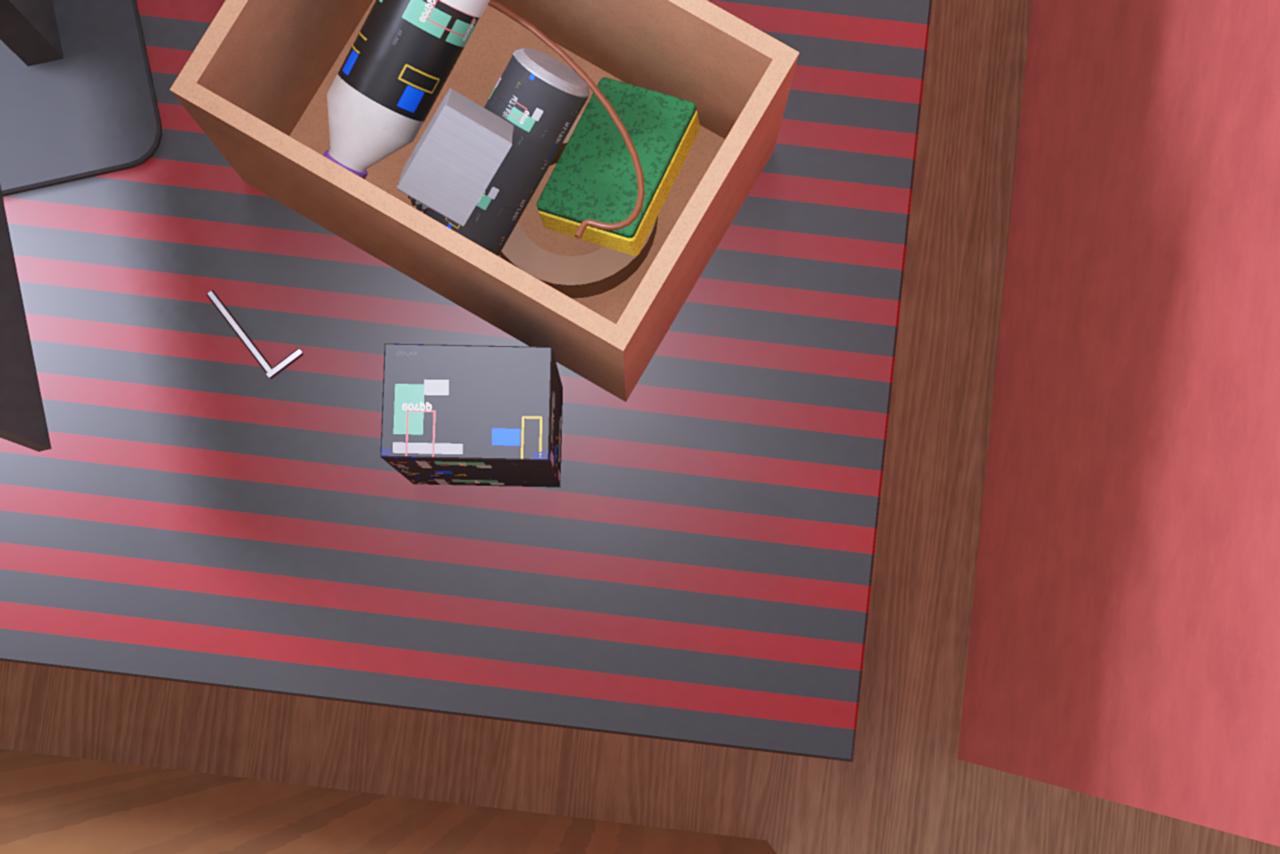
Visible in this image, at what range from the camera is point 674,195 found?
1.380 metres

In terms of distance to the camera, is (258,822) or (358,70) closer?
(358,70)

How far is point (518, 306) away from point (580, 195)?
0.105 meters

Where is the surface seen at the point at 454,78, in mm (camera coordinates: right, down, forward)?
(-126, -237, 1390)

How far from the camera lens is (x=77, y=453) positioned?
1.362 m

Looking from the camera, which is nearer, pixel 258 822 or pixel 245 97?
pixel 245 97

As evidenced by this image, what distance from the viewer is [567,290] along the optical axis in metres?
1.344

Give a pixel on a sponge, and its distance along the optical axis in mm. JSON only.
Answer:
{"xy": [609, 168], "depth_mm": 1286}

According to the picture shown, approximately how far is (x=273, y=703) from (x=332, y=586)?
2.947 feet

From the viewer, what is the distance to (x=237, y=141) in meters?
1.214

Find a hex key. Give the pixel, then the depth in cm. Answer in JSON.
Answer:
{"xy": [250, 343], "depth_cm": 136.6}

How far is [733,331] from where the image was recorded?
137.2 centimetres

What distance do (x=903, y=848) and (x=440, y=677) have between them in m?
0.983

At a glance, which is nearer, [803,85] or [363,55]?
[363,55]

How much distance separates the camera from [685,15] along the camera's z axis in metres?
1.181

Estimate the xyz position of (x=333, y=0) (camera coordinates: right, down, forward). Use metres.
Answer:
(-0.198, -0.275, 1.317)

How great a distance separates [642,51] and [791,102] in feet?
0.457

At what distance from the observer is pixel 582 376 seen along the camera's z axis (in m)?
1.365

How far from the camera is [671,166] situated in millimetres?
1292
